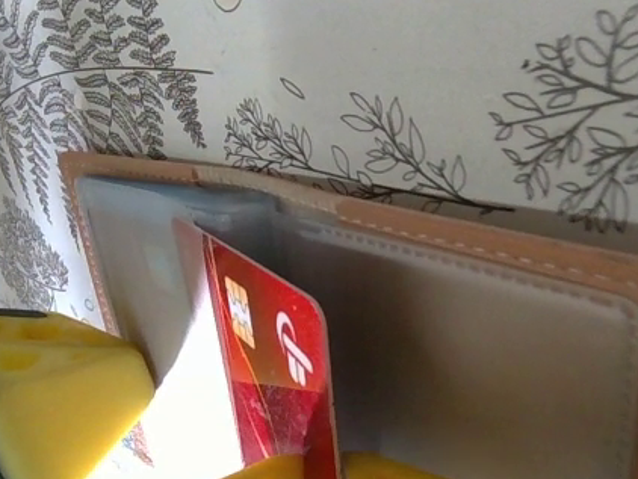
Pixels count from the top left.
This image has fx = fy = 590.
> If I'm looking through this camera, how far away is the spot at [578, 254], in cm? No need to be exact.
8 centimetres
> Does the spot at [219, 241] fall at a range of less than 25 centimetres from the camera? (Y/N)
Y
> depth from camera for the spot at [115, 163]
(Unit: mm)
149 millimetres
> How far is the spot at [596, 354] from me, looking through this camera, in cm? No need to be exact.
8 centimetres
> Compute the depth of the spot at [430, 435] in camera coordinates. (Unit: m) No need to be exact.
0.10 metres
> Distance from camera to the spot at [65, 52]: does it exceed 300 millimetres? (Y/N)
N
